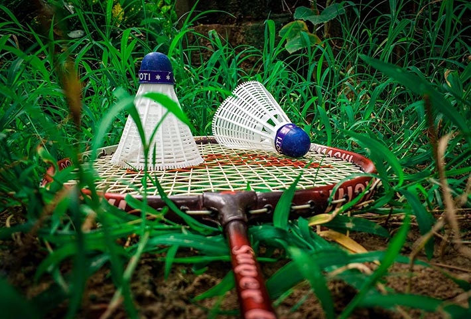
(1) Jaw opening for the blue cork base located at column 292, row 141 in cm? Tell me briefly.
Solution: About 2.7 centimetres.
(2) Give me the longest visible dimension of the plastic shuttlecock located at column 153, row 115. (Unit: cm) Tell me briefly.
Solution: Around 8.2 centimetres, longest side.
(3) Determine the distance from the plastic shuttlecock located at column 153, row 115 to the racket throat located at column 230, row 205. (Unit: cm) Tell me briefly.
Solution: Somewhere around 12.6 centimetres.
